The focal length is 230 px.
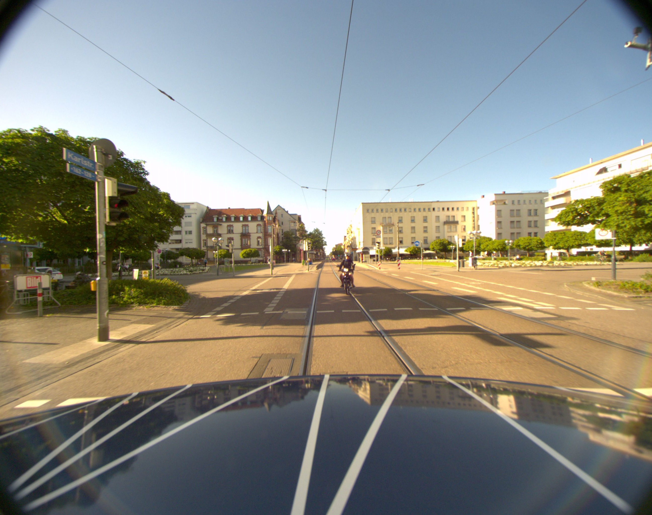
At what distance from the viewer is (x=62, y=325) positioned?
5865mm

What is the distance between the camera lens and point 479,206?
7180cm

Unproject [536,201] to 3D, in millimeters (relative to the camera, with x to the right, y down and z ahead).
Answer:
(59013, -16526, 64671)

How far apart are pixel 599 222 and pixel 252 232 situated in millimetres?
72562

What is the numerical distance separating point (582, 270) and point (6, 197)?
110ft

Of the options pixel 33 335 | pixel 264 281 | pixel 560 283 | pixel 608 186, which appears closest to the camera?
pixel 33 335

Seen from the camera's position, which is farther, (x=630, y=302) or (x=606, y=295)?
(x=606, y=295)

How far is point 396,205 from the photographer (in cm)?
7216

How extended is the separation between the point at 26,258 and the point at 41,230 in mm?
6118

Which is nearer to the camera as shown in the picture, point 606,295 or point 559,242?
point 606,295

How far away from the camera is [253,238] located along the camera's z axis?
73104mm

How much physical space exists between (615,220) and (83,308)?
64.3ft

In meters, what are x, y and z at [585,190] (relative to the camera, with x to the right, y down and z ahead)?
(51.60, -13.90, 45.72)

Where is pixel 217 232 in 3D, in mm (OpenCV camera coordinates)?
(-35321, -8915, 73557)

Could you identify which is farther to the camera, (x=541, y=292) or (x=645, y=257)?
(x=645, y=257)

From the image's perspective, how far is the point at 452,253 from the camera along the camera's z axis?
7222 centimetres

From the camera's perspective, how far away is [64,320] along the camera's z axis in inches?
245

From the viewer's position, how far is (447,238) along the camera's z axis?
7146cm

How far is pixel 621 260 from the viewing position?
93.5ft

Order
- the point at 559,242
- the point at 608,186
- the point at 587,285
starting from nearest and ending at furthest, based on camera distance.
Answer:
1. the point at 608,186
2. the point at 587,285
3. the point at 559,242

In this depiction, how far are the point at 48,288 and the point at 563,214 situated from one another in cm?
2077

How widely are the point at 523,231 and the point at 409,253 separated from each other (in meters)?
31.0

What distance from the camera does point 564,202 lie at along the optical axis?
4889 cm
